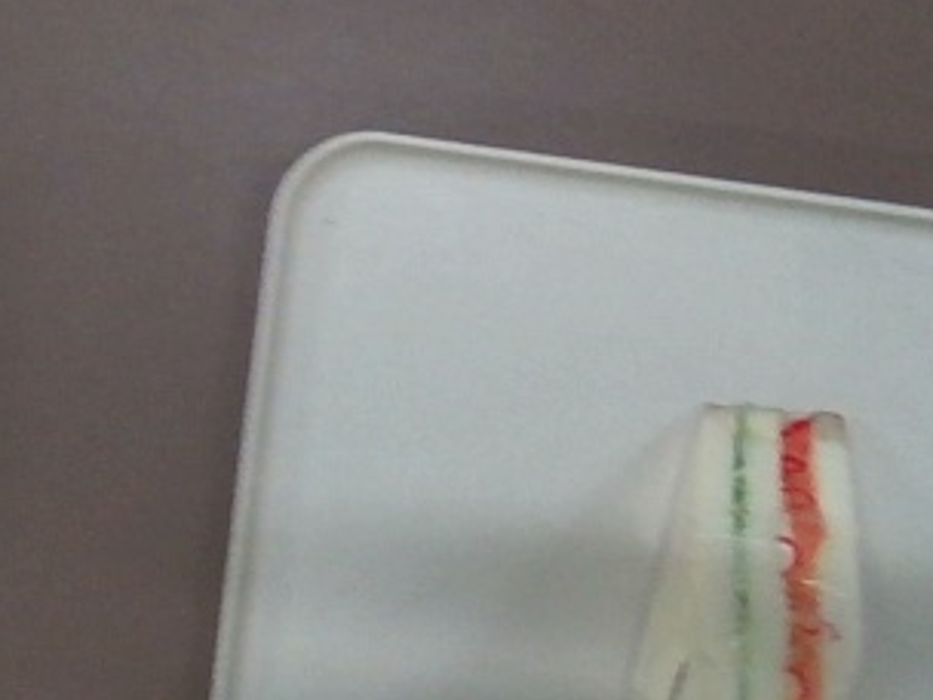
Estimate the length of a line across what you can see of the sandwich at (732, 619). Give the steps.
Physical span ≈ 7.4 cm
Edges: (646, 612), (860, 631)
Span in the image = √((860 - 646)² + (631 - 612)²) = 215 px
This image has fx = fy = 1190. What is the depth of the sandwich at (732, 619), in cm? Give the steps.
Distance from the camera = focal length × physical span / span in the image = 1190 × 7.4 / 215 = 41.0 cm
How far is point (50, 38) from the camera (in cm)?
41.9
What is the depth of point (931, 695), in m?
0.420
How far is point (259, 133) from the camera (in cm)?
41.8
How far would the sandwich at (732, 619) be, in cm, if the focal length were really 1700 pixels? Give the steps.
Distance from the camera = focal length × physical span / span in the image = 1700 × 7.4 / 215 = 58.5 cm
